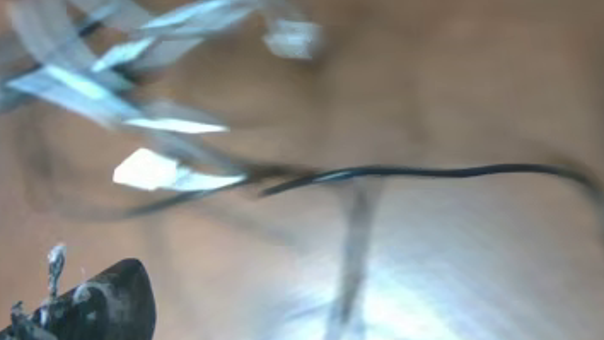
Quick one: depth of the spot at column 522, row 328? Looks like 21.6 centimetres.
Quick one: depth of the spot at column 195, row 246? Looks like 30.3 centimetres.
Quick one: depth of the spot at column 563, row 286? Looks like 20.9 centimetres.
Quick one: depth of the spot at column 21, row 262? Looks like 36.8 centimetres.
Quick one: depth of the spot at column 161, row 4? Looks like 34.2 centimetres.
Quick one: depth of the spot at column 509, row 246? Looks like 22.2 centimetres.
